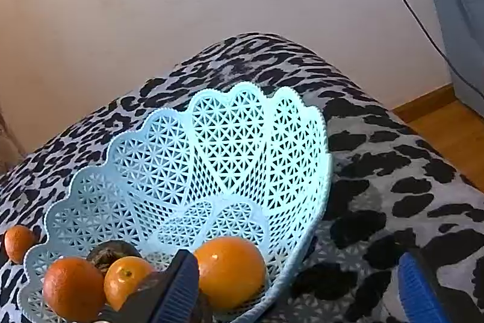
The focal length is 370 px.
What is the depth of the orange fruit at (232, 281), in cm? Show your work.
True size ≈ 3.5 cm
Endpoints: (226, 236), (236, 306)
Size in pixels = √((236 − 226)² + (306 − 236)²) = 71 px
Distance from the camera = focal length × true size ÷ size in pixels = 370 × 3.5 ÷ 71 = 18.2 cm
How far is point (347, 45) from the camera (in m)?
1.28
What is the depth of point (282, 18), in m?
1.20
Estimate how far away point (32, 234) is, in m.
0.31
